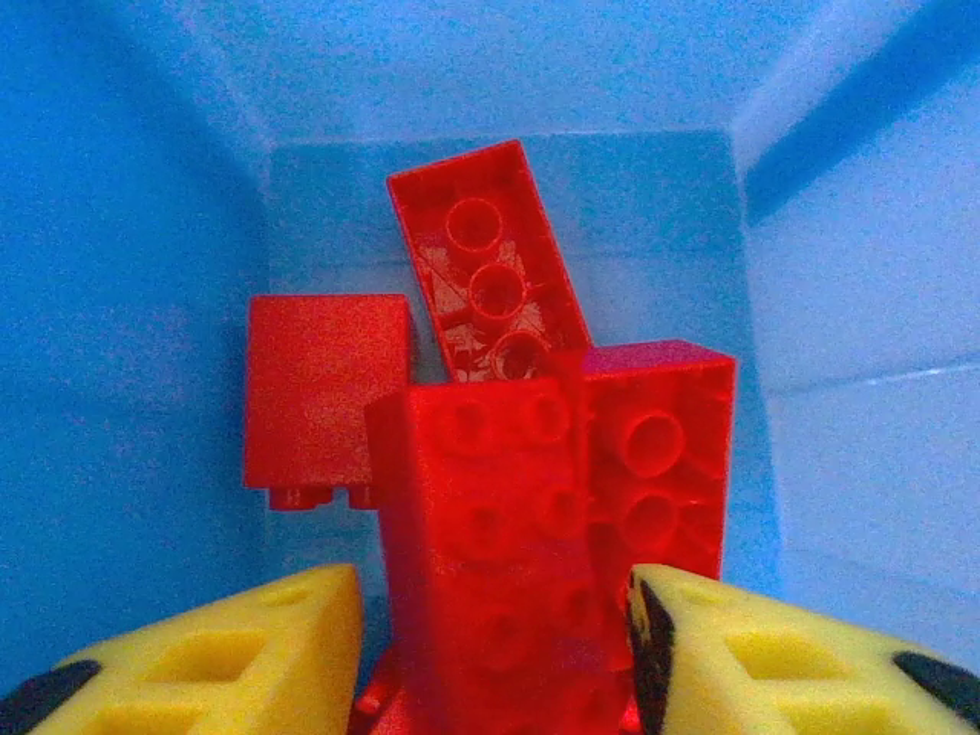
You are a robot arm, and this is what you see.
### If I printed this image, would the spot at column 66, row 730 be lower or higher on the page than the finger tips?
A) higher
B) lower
B

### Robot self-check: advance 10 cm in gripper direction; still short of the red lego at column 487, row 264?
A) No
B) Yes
A

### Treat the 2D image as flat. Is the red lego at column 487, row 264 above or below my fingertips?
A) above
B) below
A

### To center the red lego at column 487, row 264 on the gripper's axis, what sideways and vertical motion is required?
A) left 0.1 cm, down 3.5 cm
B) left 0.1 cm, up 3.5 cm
B

